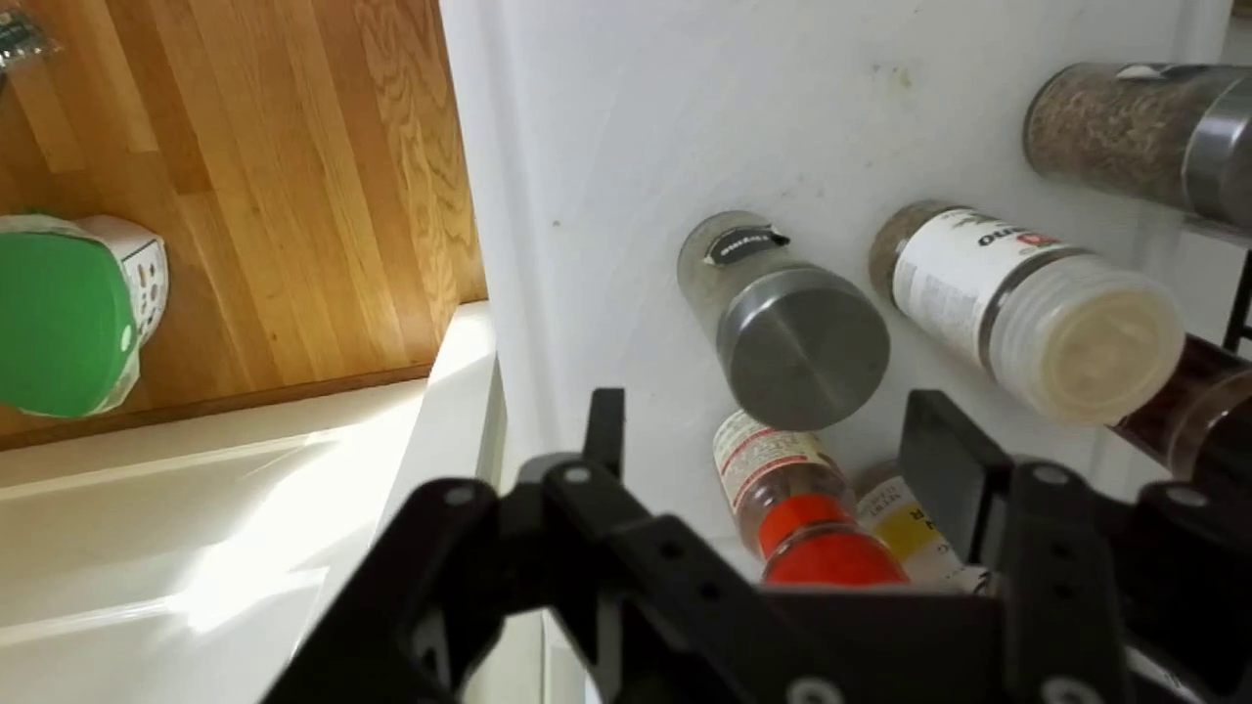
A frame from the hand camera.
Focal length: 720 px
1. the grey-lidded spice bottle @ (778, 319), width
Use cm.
4.0 cm
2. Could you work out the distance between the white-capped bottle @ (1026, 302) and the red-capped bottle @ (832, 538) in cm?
8.9 cm
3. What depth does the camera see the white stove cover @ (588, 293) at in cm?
27.7 cm
